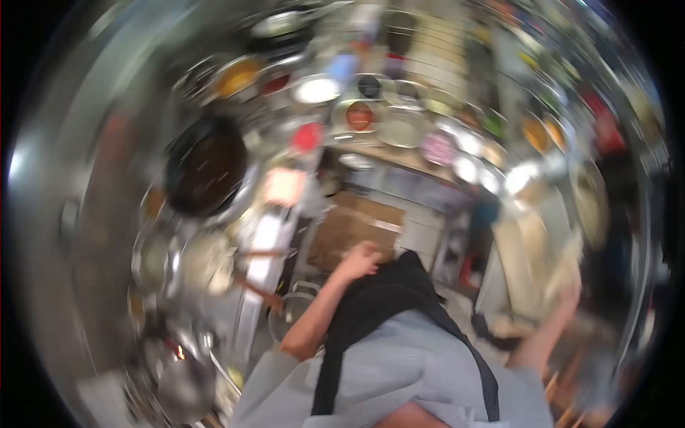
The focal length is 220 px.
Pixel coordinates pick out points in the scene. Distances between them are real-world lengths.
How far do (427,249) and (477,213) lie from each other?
0.492 m

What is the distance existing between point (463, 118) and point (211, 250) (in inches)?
45.41

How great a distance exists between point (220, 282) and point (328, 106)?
82.7 centimetres

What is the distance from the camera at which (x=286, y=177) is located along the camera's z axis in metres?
0.794

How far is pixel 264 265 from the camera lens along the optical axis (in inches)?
29.14

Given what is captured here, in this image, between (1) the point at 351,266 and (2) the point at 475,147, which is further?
(2) the point at 475,147

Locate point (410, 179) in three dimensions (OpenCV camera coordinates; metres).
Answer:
(0.417, -0.209, 1.279)

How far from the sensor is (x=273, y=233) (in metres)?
0.766

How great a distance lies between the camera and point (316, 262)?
1465 millimetres

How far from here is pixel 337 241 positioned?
1453 millimetres

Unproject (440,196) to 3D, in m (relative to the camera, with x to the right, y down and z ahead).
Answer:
(0.572, -0.104, 1.191)

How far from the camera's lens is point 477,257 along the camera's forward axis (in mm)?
874

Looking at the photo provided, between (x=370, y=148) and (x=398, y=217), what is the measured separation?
2.600 feet

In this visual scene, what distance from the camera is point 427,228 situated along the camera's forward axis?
4.452 feet

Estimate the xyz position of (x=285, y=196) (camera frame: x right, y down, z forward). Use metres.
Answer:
(-0.208, -0.065, 0.789)

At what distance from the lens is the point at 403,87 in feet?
2.506

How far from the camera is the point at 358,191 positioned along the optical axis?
1507 millimetres

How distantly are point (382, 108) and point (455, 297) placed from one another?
1261mm

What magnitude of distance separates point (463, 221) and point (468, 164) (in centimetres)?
47.7
